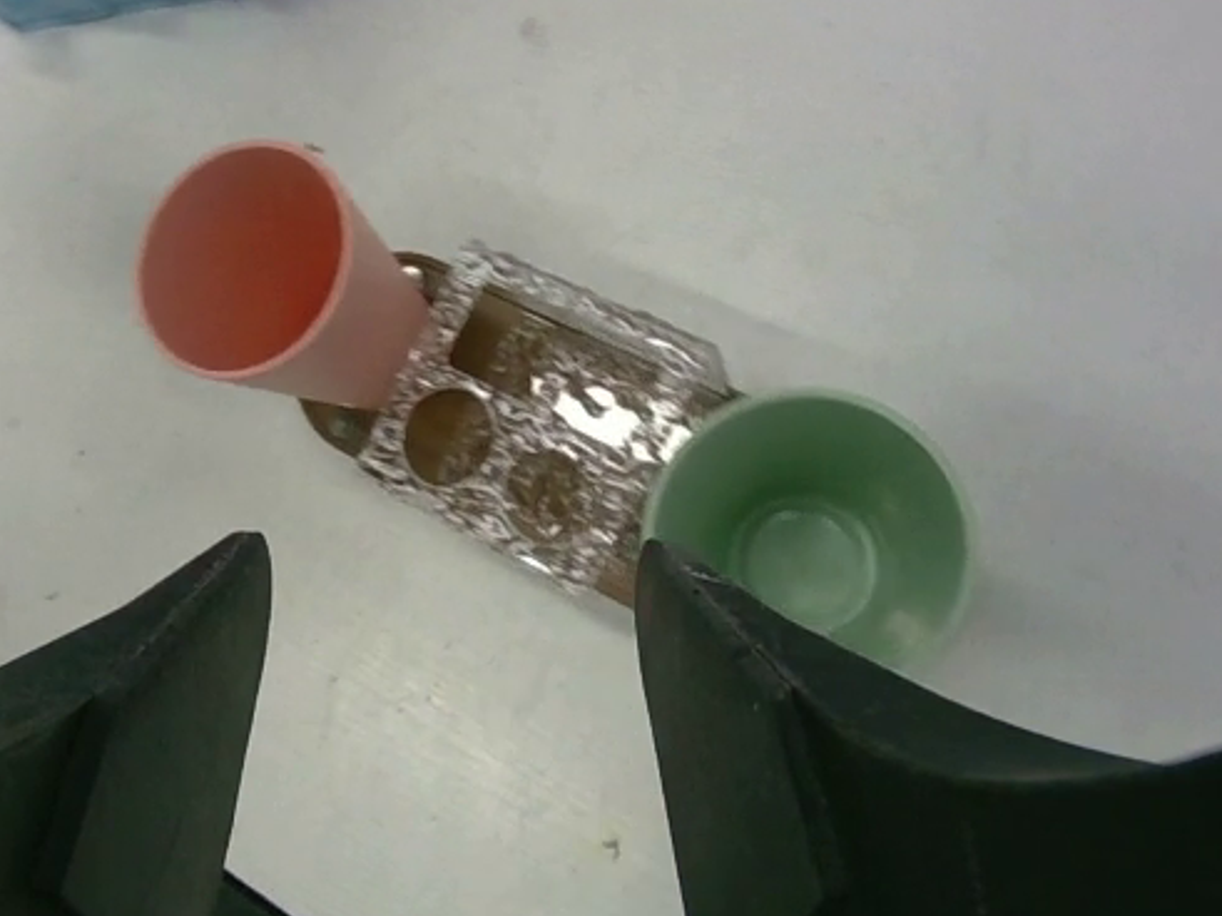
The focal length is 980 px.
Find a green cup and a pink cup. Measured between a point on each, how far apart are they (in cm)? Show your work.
Green cup: pixel (807, 496), depth ≈ 38.9 cm
Pink cup: pixel (270, 285), depth ≈ 41.9 cm
Difference across the image ≈ 23.7 cm
Depth difference = 41.9 - 38.9 = 3.0 cm
Straight-line distance = √(difference across the image² + depth difference²) = √(23.7² + 3.0²) = 23.9 cm
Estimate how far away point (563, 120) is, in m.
0.479
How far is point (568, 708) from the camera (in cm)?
43.3
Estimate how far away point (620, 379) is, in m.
0.339
